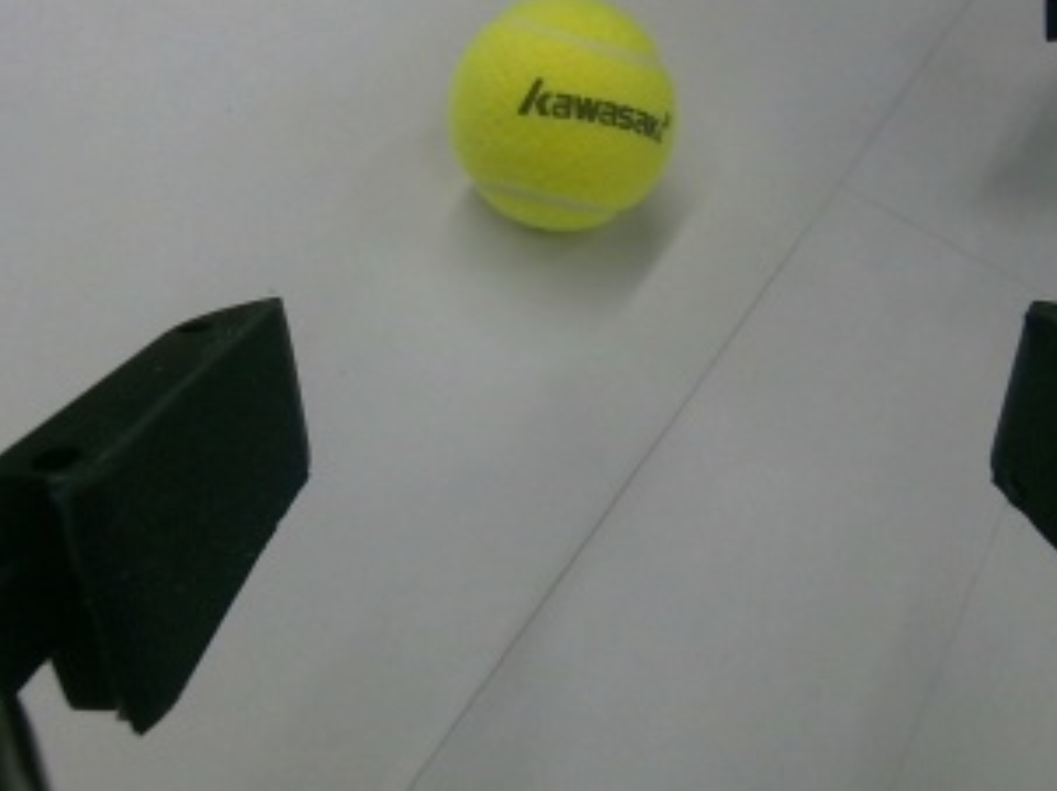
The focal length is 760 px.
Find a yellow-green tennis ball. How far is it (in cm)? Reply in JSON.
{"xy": [561, 89], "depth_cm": 19.7}
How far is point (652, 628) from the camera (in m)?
0.191
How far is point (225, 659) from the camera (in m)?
0.177
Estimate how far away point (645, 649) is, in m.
0.189
